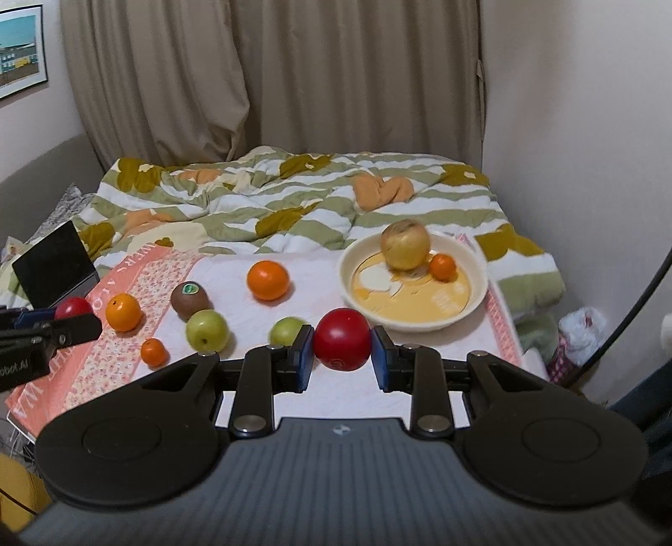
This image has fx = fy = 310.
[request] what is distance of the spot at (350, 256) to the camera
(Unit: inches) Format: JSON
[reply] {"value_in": 17.4}
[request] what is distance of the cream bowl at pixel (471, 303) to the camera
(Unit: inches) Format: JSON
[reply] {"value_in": 14.4}
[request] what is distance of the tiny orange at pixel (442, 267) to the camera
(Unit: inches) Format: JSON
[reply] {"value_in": 16.1}
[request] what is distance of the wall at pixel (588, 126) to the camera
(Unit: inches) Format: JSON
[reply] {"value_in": 22.5}
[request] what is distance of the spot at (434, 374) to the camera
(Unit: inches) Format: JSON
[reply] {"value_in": 3.2}
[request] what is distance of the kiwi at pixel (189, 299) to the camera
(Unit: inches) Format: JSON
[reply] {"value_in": 15.0}
